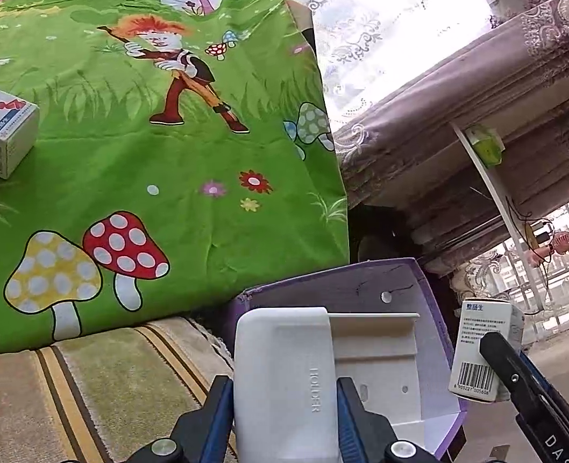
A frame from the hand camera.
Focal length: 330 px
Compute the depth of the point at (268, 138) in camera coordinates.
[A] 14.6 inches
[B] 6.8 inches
A
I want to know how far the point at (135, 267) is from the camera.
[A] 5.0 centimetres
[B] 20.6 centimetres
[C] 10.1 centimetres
B
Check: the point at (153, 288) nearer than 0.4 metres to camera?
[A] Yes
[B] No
A
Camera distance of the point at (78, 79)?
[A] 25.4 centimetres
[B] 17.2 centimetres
A
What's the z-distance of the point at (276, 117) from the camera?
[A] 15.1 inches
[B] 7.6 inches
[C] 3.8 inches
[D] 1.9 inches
A
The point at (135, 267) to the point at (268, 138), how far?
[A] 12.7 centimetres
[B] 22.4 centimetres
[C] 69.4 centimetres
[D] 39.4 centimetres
B
